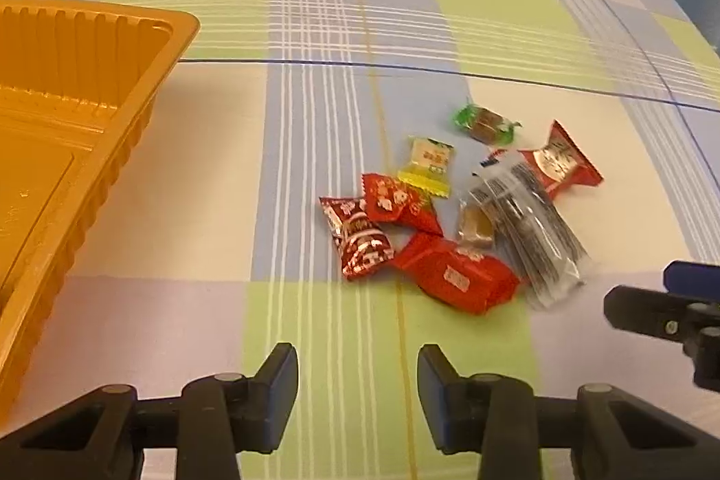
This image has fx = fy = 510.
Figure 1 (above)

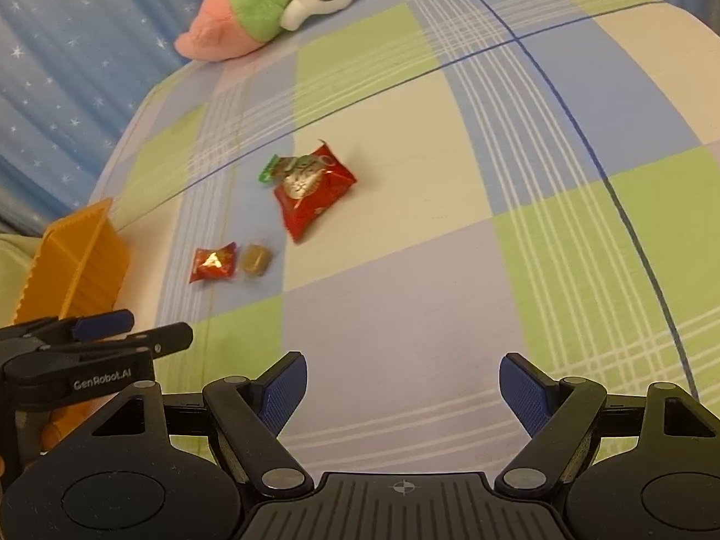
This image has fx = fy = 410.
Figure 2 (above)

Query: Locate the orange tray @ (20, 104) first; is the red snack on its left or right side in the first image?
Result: Right.
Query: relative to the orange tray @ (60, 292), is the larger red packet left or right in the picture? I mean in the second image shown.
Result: Right.
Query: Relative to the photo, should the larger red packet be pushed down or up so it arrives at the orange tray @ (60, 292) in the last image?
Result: Down.
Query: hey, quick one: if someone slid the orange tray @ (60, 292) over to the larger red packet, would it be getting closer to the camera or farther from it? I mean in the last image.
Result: Closer.
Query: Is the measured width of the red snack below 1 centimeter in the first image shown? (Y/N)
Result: N.
